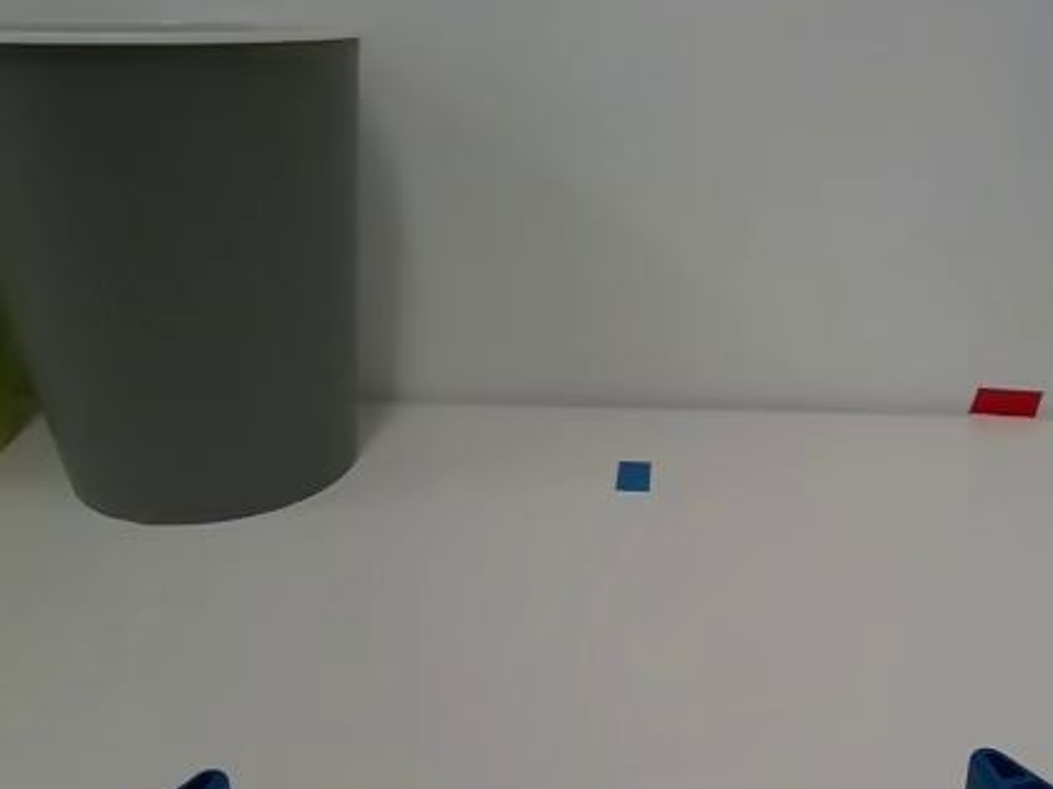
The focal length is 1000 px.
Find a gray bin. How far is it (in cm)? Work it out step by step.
Pixel: (205, 273)
Edges: (180, 34), (180, 523)
Size in pixels = 523 − 34 = 489 px
Physical size ≈ 23.3 cm
Distance = focal length × physical size ÷ size in pixels = 1000 × 23.3 ÷ 489 = 47.6 cm
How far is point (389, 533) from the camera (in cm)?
50.5
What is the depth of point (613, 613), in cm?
44.4
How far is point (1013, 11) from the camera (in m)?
0.547
